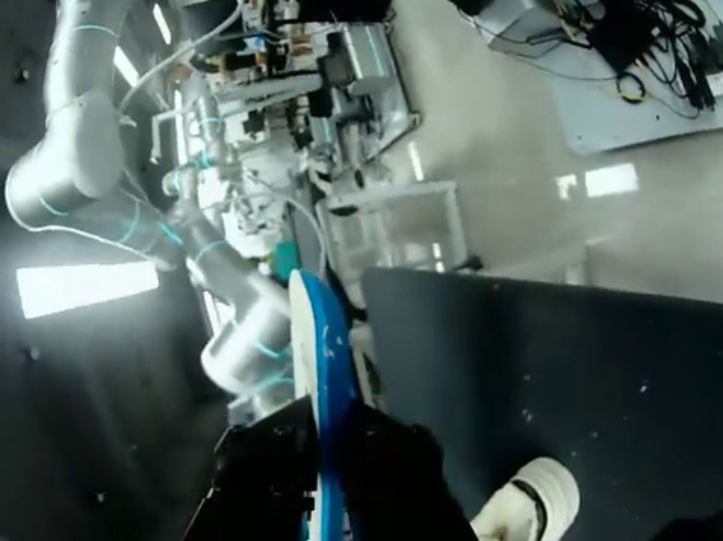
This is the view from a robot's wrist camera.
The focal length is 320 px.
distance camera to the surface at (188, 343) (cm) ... 444
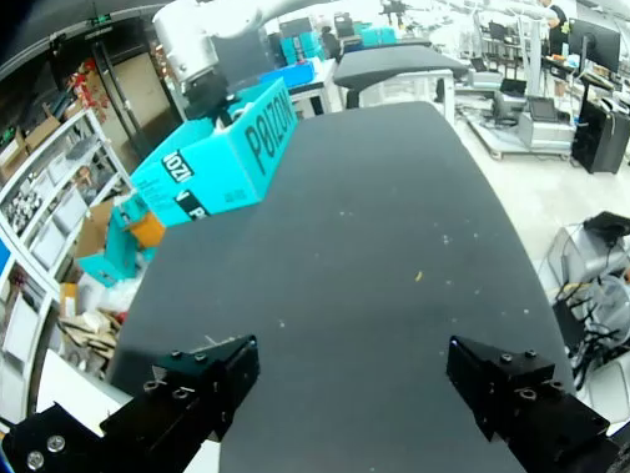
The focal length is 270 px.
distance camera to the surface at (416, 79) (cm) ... 109
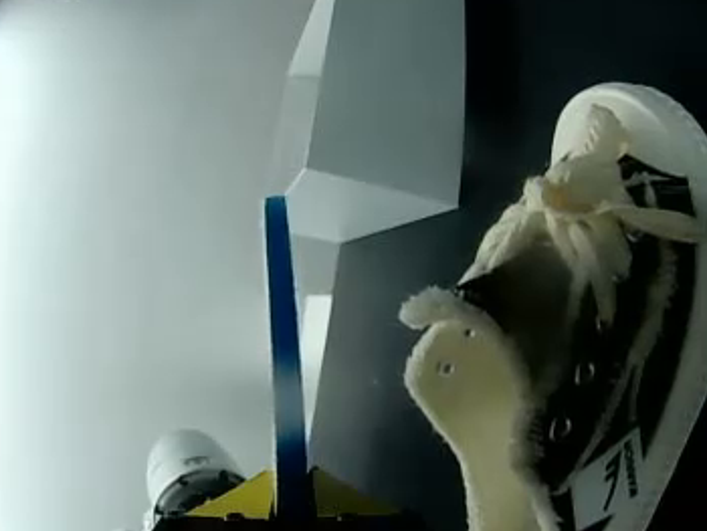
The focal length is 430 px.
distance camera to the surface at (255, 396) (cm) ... 153
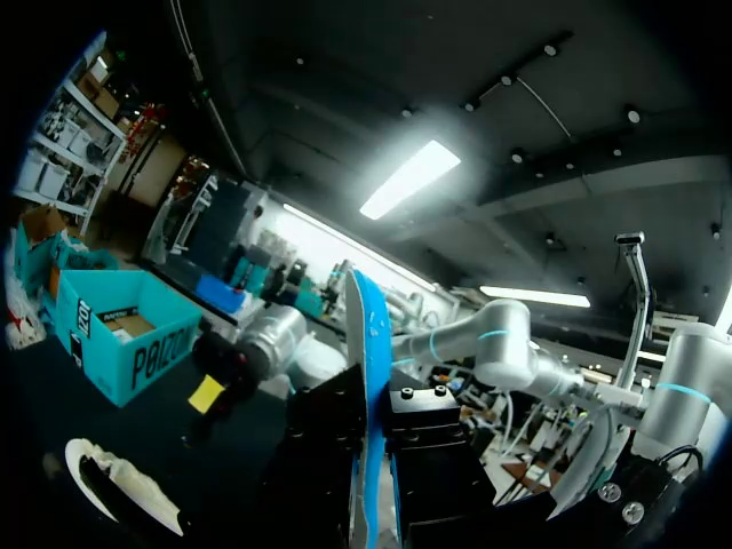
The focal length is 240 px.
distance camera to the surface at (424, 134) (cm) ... 215
